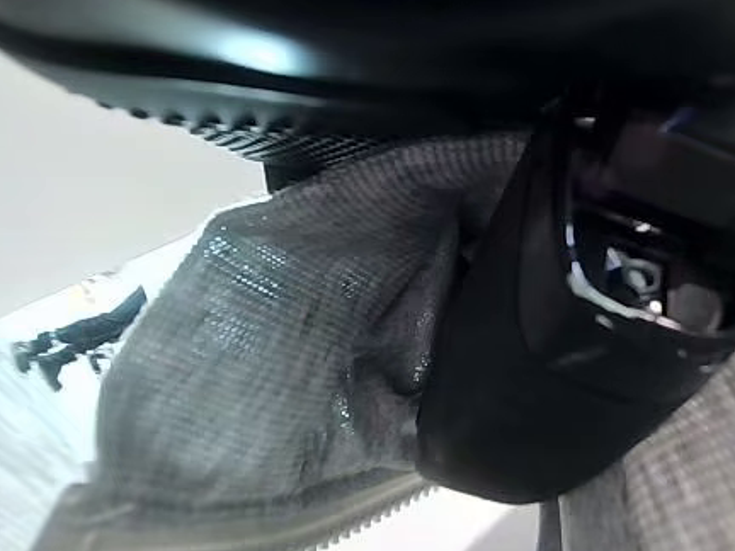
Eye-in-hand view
the surface at column 660, row 354 / the surface at column 550, row 374 distance: 0.014 m
the surface at column 392, row 96 to the surface at column 19, row 58 straight line: 0.043 m
depth at the surface at column 660, row 354: 0.055 m
the surface at column 581, row 130 distance to camera: 0.060 m
the surface at column 550, row 374 camera distance: 0.064 m
sensor-to-surface at column 19, row 58 distance: 0.068 m
the surface at column 652, row 46 depth (from camera): 0.055 m
camera-to-surface at column 427, row 363 distance: 0.086 m
